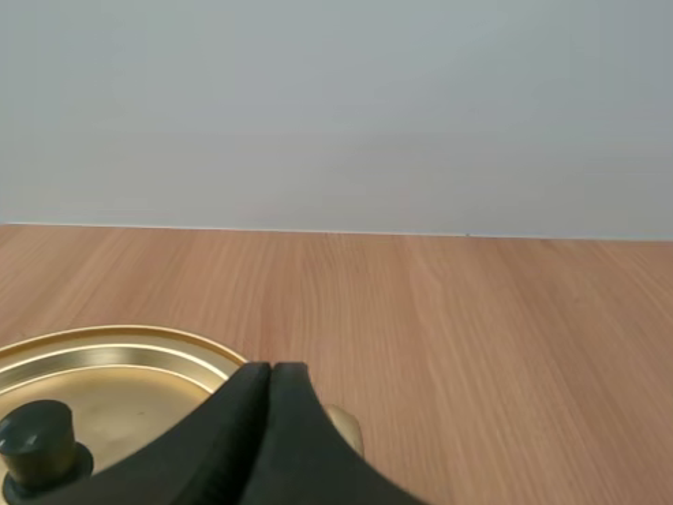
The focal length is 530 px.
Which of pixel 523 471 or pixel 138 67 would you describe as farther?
pixel 138 67

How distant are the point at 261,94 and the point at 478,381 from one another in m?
0.28

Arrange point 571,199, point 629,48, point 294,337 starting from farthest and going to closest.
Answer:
point 571,199 → point 629,48 → point 294,337

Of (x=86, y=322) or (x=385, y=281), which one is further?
(x=385, y=281)

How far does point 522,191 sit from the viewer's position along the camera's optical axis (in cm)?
48.4

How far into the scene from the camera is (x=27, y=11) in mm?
405

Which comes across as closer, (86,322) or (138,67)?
(86,322)

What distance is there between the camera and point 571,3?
403mm

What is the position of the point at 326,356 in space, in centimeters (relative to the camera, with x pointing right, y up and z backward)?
(-0.6, -6.9, -35.0)

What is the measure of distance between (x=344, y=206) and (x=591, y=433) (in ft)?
0.91

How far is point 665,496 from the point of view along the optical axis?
0.27 m

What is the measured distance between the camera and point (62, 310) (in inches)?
15.25

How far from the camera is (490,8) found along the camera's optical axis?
15.92 inches

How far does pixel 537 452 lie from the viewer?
0.29 m

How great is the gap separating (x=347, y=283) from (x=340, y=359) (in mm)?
94

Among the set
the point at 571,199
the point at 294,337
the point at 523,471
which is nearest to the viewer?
the point at 523,471

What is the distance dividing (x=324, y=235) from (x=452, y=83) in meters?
0.17

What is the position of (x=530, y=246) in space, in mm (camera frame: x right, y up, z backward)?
(179, 6, -492)

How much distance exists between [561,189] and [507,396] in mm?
238

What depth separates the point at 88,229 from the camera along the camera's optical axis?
19.58 inches

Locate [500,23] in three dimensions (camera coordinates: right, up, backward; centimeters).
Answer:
(12.7, 17.8, -41.0)

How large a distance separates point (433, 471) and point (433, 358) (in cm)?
9.0

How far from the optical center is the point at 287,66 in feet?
1.40
